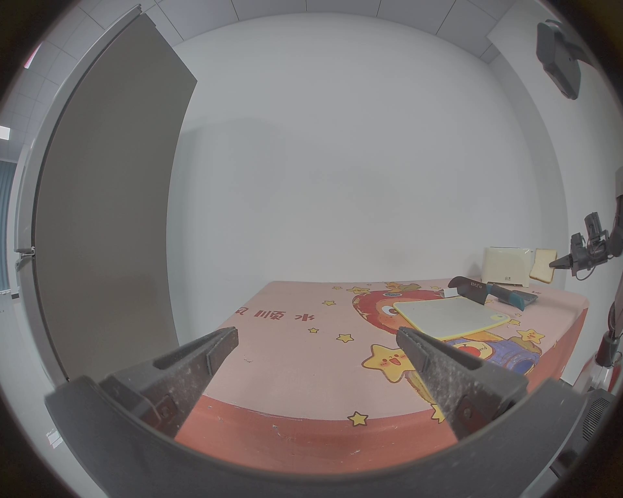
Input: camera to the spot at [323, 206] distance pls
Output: Around 0.684 m
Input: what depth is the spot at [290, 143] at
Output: Around 0.678 m
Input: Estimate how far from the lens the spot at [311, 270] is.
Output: Around 0.695 m
